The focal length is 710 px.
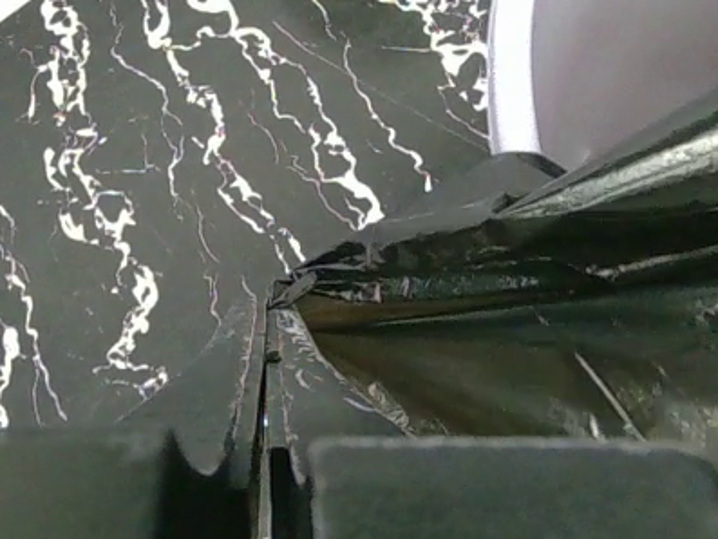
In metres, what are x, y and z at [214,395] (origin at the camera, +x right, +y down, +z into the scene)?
(-0.019, 0.016, 0.091)

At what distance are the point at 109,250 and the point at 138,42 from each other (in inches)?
6.07

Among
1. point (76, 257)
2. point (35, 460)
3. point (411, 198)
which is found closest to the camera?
point (35, 460)

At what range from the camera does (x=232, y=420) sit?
83 mm

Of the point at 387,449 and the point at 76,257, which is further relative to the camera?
the point at 76,257

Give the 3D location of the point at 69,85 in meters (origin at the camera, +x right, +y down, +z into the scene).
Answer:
(-0.213, -0.135, 0.491)

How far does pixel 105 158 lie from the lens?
474mm

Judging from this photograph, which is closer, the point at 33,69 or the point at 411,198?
the point at 411,198

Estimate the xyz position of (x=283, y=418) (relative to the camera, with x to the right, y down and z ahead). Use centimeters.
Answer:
(-0.9, 1.8, 8.5)

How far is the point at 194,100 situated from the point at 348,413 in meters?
0.42

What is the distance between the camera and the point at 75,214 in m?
0.47

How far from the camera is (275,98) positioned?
0.46m

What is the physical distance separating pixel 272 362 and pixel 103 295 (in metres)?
0.38

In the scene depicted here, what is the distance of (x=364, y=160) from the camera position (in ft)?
1.43

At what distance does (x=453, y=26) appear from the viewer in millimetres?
440

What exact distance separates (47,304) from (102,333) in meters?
0.05

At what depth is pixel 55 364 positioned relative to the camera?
452 mm

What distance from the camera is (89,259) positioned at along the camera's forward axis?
0.46 metres

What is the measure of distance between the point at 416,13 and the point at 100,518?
0.45 m

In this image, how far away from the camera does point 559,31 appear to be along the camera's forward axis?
0.554 ft

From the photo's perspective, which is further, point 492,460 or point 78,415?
point 78,415

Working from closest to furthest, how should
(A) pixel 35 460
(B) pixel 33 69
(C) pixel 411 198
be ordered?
(A) pixel 35 460 < (C) pixel 411 198 < (B) pixel 33 69

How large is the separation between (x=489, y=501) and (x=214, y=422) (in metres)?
0.05
